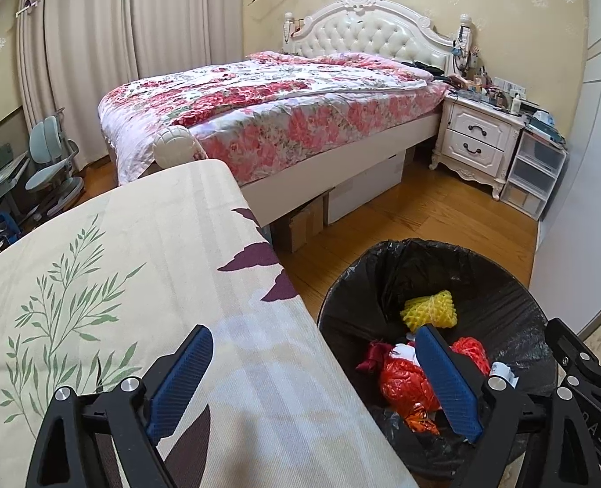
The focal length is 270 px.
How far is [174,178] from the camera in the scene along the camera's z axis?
318mm

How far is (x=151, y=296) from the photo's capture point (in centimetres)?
17.9

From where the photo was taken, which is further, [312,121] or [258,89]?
[312,121]

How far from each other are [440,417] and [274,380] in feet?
0.75

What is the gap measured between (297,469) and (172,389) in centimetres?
7.9

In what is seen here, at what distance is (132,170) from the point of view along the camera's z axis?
0.51m

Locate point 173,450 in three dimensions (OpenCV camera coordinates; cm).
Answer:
(-7.0, 10.8, 10.0)

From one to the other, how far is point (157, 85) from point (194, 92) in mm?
1135

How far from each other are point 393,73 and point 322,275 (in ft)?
3.82

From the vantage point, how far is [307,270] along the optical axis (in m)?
1.04

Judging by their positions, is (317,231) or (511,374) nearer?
(511,374)

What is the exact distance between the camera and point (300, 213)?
3.282 feet

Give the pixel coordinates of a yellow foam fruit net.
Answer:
(430, 310)

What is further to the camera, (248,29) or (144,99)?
(248,29)

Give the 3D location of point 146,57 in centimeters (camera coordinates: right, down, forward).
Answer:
(-154.4, -185.3, 187.5)

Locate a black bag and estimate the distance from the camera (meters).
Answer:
(529, 319), 0.222 meters

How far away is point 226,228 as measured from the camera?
0.24m

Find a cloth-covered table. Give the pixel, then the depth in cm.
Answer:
(138,301), 17.4 cm

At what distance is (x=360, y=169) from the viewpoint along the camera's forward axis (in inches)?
43.41

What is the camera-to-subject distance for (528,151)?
44.36 inches
